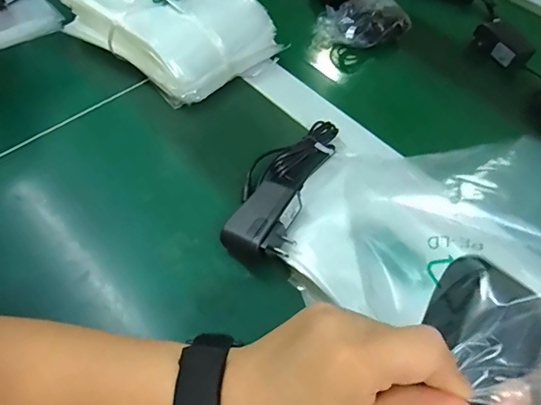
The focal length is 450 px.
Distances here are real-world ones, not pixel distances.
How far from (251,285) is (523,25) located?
54.3cm

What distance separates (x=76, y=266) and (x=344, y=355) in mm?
268

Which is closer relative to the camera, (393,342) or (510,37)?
(393,342)

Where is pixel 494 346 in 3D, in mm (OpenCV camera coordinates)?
(101, 65, 215)

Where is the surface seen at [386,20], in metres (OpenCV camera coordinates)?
(0.151, -0.239, 0.589)

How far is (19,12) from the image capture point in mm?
543

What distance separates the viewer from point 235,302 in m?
0.37

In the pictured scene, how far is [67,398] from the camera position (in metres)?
0.24

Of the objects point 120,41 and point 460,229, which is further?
point 120,41

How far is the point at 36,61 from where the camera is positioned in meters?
0.52

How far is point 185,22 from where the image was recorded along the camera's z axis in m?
0.48

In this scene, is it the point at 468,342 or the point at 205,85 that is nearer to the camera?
the point at 468,342

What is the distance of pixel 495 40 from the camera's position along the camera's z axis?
2.016ft

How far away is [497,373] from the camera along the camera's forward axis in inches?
8.58

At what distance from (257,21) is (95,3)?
7.20 inches

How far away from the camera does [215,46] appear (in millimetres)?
491

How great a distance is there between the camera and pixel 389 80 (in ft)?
2.34

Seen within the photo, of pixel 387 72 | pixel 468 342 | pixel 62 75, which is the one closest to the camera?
pixel 468 342

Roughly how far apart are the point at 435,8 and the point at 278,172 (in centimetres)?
45.6

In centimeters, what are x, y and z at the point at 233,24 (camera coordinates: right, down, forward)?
(-4.3, -20.6, 50.5)

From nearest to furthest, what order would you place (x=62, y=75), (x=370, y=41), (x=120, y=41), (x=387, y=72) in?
(x=120, y=41), (x=62, y=75), (x=370, y=41), (x=387, y=72)

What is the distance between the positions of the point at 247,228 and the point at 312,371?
193 millimetres

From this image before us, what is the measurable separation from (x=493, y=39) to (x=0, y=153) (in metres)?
0.62
